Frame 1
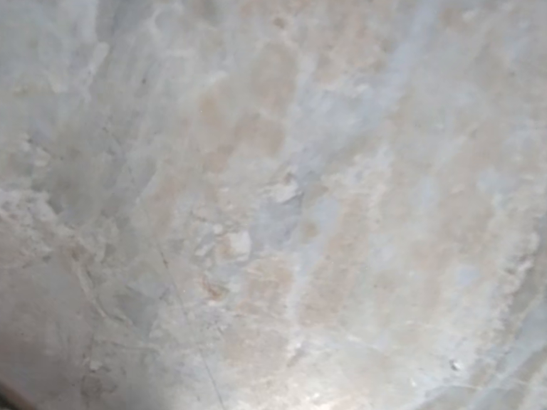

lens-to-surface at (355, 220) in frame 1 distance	5 inches.
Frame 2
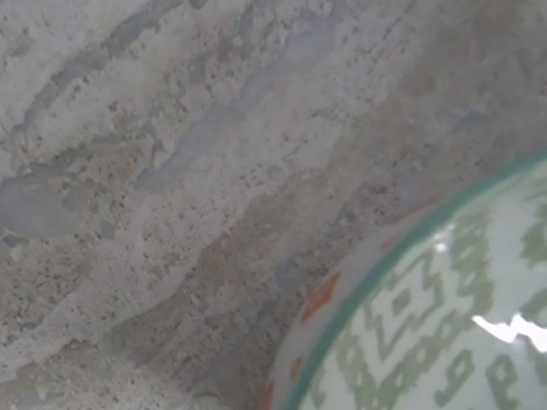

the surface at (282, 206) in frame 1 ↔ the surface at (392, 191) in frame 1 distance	1 inch.
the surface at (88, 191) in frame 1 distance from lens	4 inches.
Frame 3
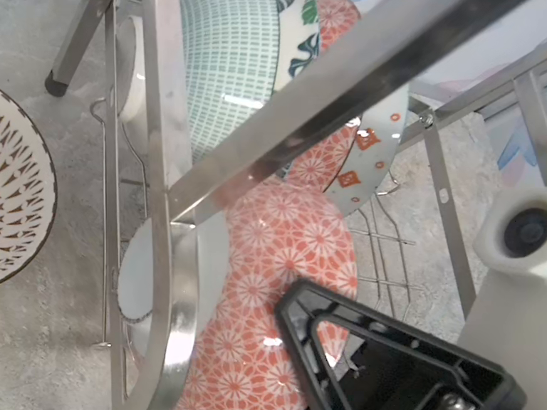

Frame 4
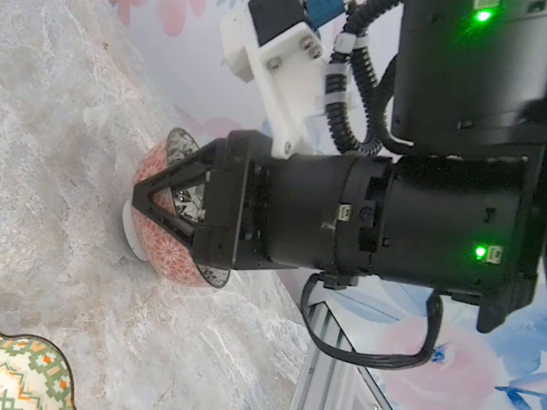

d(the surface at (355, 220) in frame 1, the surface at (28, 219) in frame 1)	3 inches.
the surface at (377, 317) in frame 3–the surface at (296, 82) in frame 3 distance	4 inches.
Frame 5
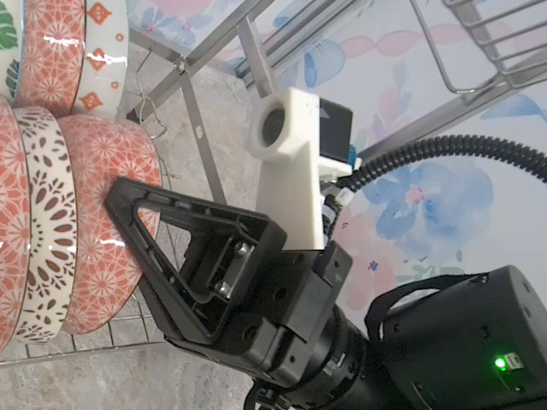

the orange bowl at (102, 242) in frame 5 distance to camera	8 inches.
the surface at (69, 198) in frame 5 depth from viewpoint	7 inches.
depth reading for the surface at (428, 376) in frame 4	26 inches.
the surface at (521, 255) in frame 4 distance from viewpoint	9 inches.
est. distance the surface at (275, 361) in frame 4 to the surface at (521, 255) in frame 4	12 inches.
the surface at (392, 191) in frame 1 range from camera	5 inches.
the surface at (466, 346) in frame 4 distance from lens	25 inches.
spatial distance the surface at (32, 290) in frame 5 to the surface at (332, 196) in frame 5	7 inches.
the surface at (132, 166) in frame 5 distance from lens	9 inches.
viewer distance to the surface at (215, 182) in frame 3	6 inches.
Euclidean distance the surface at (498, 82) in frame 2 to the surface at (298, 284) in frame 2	3 inches.
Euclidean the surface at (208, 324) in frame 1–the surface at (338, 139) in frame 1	2 inches.
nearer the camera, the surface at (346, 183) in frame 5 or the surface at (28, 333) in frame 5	The surface at (28, 333) in frame 5.
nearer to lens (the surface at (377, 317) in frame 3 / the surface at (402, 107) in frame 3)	The surface at (377, 317) in frame 3.
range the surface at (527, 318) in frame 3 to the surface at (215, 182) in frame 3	6 inches.
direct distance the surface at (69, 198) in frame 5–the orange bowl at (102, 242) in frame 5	1 inch.
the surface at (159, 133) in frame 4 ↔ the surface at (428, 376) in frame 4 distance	17 inches.
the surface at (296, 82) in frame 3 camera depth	5 inches.
